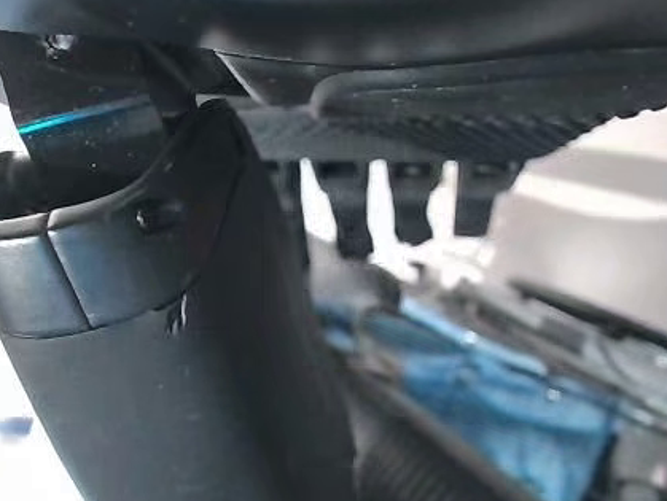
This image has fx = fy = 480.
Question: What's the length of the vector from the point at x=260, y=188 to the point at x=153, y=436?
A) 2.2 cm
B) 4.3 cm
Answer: B

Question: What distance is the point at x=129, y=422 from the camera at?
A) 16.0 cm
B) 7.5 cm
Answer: B

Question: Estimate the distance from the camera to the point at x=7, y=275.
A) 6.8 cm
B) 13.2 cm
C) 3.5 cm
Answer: A

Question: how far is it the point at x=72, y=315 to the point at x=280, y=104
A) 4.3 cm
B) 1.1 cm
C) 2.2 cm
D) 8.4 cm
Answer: A

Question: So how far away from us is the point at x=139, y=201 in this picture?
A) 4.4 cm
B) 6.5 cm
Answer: B

